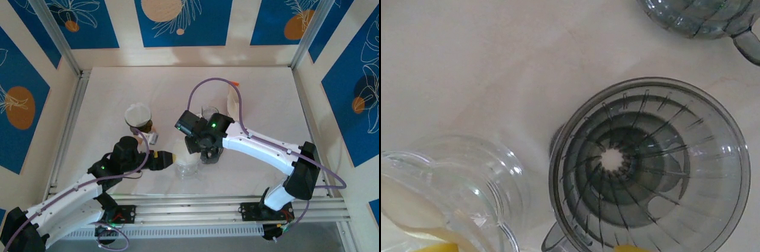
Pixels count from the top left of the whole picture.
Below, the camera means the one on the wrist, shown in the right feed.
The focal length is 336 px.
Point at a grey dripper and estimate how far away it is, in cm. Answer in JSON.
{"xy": [648, 172], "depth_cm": 23.3}
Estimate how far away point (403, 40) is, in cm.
24.8
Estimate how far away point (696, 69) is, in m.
0.251
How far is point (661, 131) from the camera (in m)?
0.210
